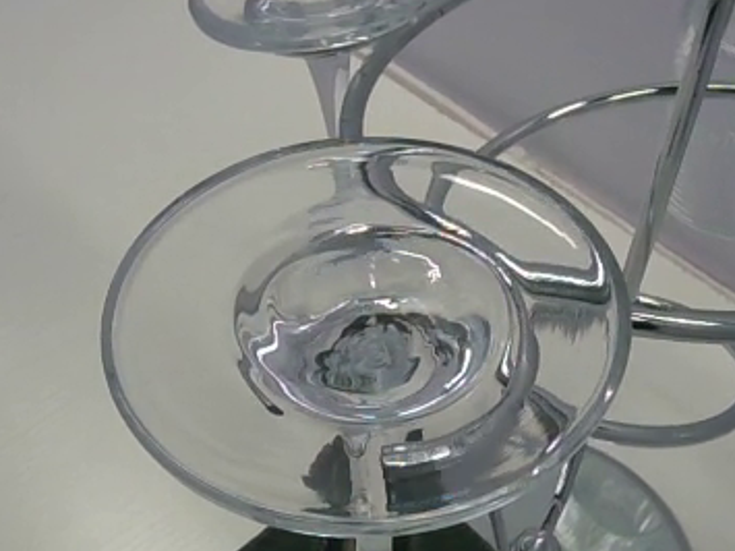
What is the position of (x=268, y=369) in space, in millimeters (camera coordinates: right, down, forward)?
(-12, 12, 101)

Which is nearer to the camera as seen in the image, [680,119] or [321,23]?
[680,119]

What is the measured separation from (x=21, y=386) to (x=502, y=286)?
38.9 cm

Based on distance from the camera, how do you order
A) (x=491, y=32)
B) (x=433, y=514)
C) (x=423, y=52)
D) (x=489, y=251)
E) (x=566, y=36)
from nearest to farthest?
(x=433, y=514) → (x=489, y=251) → (x=566, y=36) → (x=491, y=32) → (x=423, y=52)

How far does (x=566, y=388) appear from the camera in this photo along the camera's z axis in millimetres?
98

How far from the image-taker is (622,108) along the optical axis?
48.6cm

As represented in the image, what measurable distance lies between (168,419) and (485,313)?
0.04m

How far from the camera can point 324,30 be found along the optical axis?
0.23 meters

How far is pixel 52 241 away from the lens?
0.52 metres

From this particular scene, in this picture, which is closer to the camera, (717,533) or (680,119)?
(680,119)

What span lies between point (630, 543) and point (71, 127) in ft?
1.54

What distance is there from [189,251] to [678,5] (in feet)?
1.27

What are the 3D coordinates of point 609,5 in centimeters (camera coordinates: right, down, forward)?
(13.5, -14.9, 46.0)

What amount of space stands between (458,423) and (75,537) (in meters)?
0.33

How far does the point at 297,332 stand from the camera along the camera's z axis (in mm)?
106

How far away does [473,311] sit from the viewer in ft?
0.35

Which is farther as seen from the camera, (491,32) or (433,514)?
(491,32)

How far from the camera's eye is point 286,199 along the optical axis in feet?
0.39

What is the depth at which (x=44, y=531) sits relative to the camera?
376mm

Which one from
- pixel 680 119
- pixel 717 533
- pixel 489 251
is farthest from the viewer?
pixel 717 533

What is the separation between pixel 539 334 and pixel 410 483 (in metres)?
0.03

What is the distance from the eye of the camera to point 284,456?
9.2cm

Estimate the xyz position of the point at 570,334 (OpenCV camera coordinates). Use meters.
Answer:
(0.026, 0.008, 0.103)
